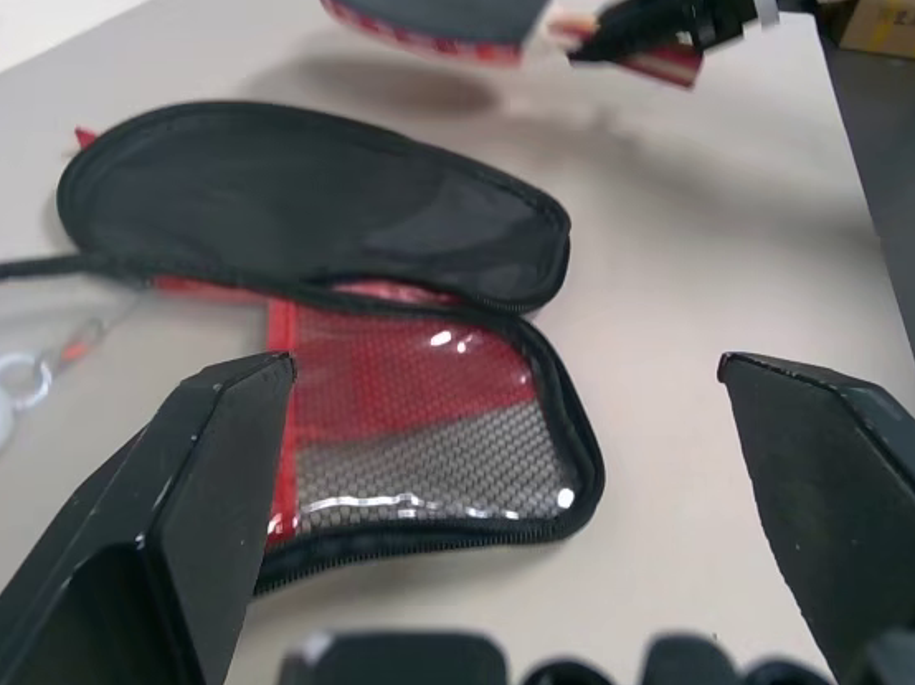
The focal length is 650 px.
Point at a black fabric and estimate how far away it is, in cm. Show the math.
Position in the image: (187, 200)
Opposite edges: (72, 162), (567, 235)
Size in the image = √((567 - 72)² + (235 - 162)²) = 500 px
Real size ≈ 27.9 cm
Distance from the camera = focal length · real size / size in the image = 650 · 27.9 / 500 = 36.3 cm
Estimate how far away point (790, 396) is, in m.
0.09
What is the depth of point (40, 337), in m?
0.28
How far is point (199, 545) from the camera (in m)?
0.07
